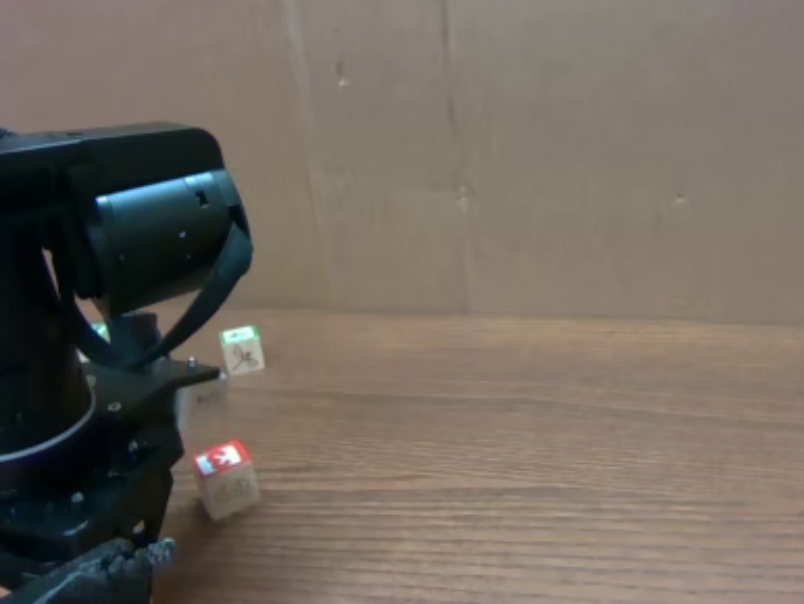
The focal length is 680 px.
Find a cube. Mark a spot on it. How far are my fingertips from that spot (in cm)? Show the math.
Where the fingertips would meet: pixel (502, 581), depth ≈ 9.5 cm
Cube: pixel (225, 473), depth ≈ 39.4 cm
Forward = object depth − fingertip depth = 39.4 − 9.5 = 29.9 cm
Right of the fingertips ≈ -16.2 cm
Down from the fingertips ≈ 4.8 cm
Total distance = √(forward² + right² + down²) = √(29.9² + (-16.2)² + 4.8²) = 34.3 cm
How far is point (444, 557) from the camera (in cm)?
36.2
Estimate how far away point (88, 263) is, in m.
0.24
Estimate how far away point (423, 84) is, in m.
0.58
